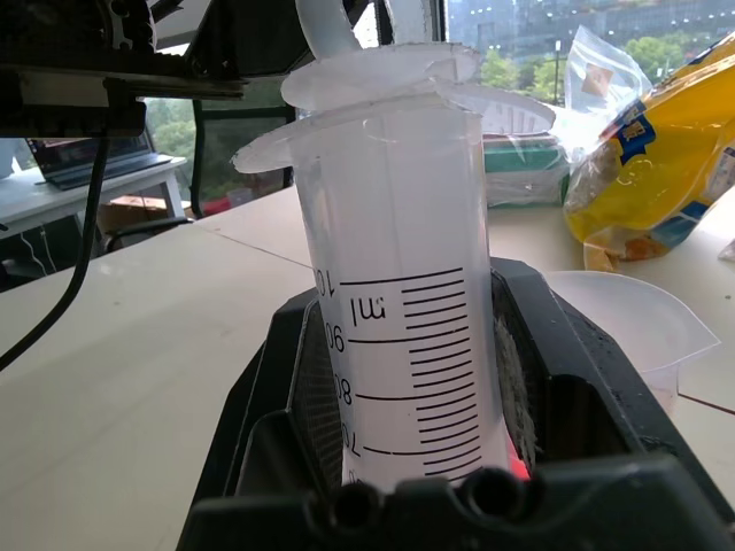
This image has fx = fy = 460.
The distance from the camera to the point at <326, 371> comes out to 3.4 inches.
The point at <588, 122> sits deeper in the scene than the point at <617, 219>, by 2.8 inches.
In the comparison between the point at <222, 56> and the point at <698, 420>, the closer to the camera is the point at <222, 56>.
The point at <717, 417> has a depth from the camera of 8.9 inches.
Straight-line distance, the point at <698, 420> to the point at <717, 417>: 0.4 inches.
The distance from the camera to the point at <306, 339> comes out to 3.1 inches.
